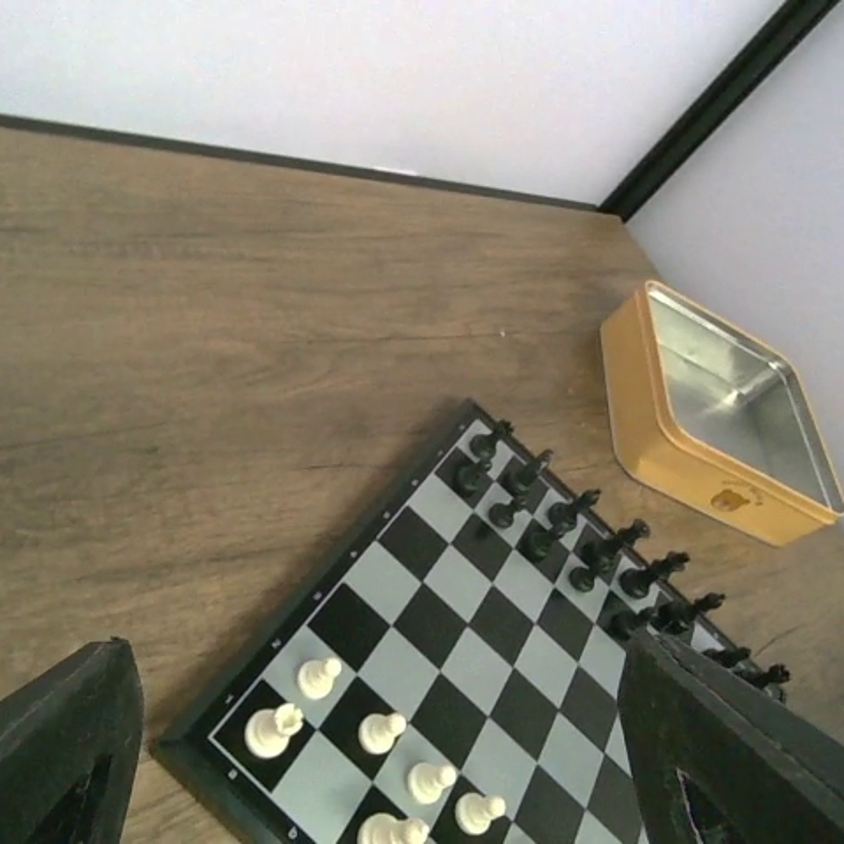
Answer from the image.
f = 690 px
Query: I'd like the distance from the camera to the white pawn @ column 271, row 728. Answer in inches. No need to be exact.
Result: 11 inches
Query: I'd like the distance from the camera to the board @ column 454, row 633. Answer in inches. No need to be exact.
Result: 14 inches
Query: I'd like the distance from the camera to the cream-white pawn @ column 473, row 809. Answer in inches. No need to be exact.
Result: 11 inches
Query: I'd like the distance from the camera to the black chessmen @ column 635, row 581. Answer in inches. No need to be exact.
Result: 16 inches
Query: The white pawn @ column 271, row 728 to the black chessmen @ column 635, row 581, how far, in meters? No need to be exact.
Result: 0.25 meters
